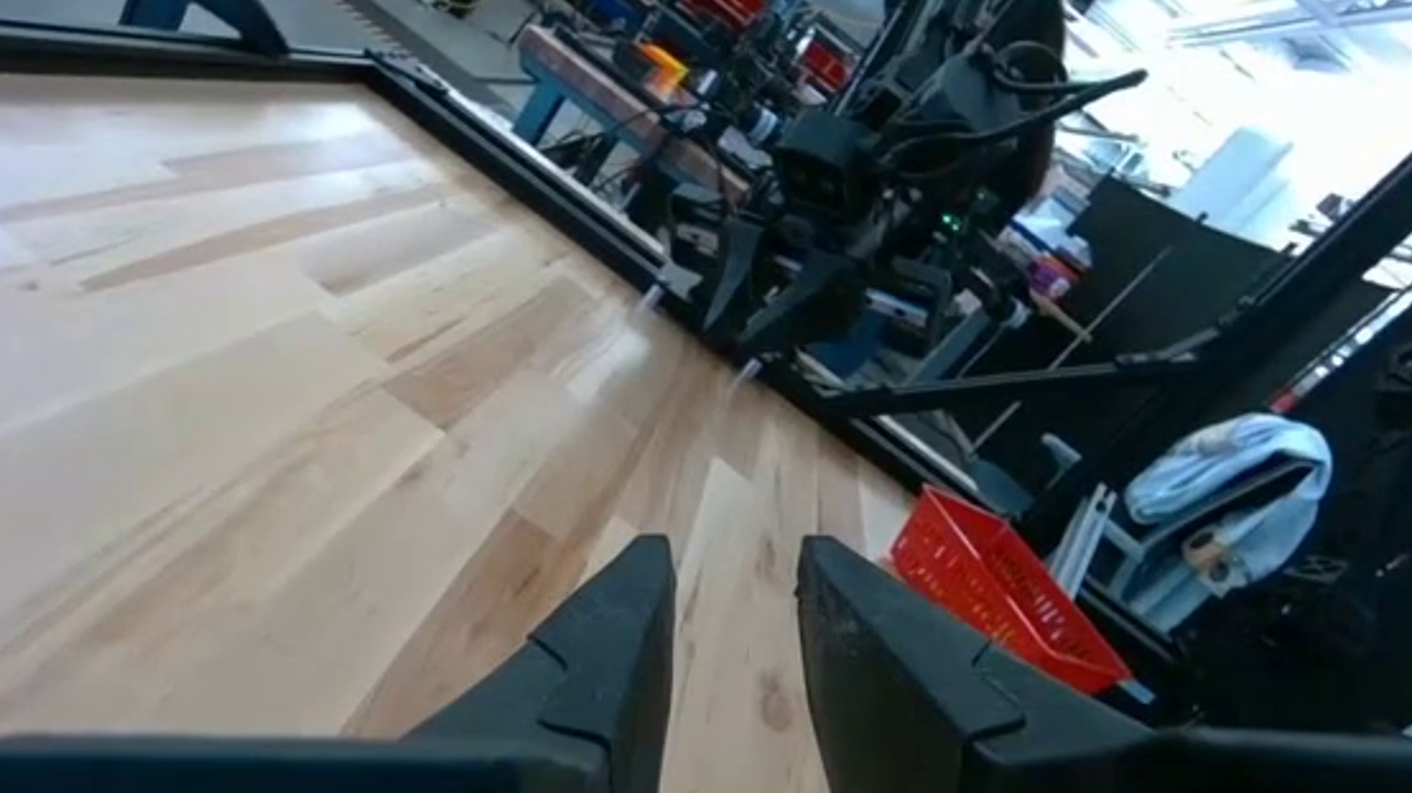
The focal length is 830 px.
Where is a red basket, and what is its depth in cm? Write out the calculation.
Location: (964, 559)
Edges: (911, 521), (1125, 667)
Span in the image = sqrt((1125 - 911)^2 + (667 - 521)^2) = 259 px
Real span ≈ 17.0 cm
Depth = focal length * real span / span in the image = 830 * 17.0 / 259 = 54.5 cm
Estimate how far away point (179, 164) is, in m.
0.424
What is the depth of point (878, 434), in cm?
76.3
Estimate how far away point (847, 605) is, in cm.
8.2
